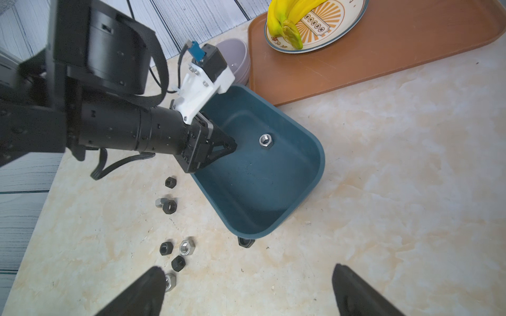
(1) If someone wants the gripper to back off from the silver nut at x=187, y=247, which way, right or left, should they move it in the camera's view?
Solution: right
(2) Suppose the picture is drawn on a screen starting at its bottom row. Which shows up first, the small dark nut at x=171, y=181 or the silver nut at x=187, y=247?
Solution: the silver nut
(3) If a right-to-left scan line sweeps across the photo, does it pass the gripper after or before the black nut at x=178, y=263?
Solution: before
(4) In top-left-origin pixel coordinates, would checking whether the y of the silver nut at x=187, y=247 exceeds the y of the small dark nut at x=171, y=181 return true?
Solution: yes
